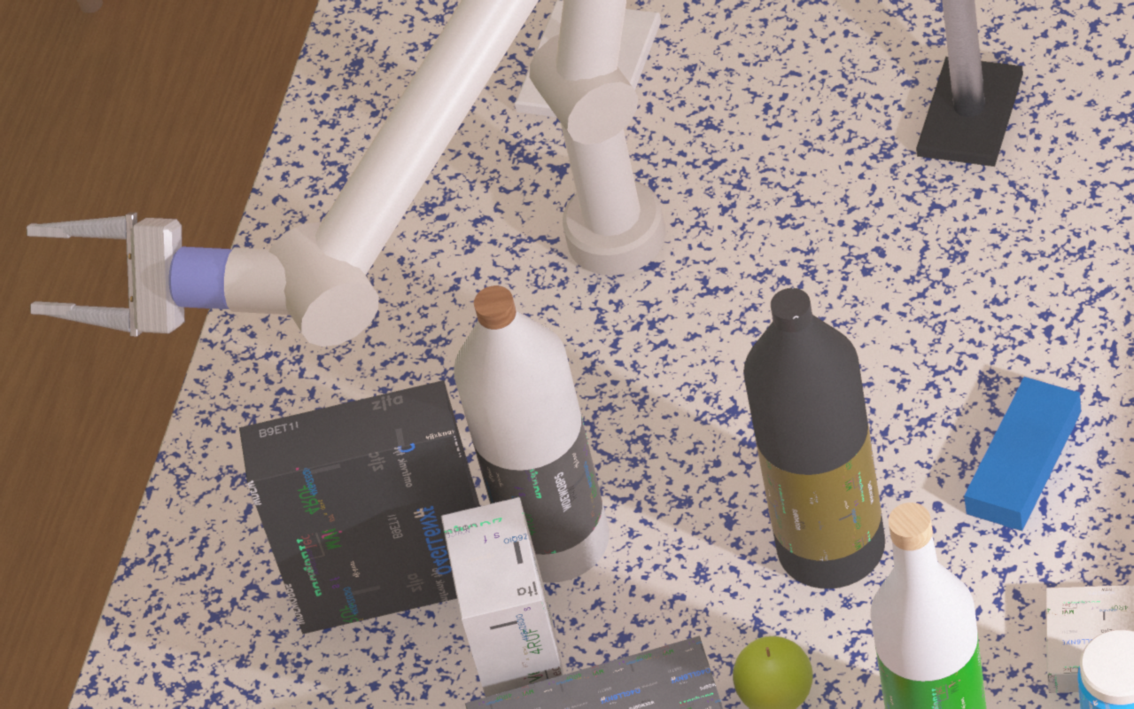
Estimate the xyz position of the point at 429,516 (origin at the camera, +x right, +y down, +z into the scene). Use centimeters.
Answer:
(-10.8, 12.7, 305.1)

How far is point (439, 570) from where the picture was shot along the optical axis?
122.34 inches

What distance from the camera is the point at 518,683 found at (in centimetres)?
302.0

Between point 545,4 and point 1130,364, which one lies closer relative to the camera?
point 1130,364

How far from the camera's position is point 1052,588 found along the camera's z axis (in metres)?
3.029

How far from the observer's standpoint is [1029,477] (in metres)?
3.099

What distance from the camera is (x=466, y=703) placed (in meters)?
2.990

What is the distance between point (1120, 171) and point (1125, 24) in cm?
16.9

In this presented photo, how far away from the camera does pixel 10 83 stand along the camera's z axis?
15.167 feet

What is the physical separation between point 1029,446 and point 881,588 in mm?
333

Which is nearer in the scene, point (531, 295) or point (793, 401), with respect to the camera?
point (793, 401)

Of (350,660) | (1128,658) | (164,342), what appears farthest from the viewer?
(164,342)

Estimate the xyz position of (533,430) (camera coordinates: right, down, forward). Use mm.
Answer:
(-25, 58, 2980)

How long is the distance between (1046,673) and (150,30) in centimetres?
195.2

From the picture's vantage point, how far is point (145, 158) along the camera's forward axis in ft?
14.816

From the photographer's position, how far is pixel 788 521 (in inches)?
119.54

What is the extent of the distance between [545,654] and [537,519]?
124mm
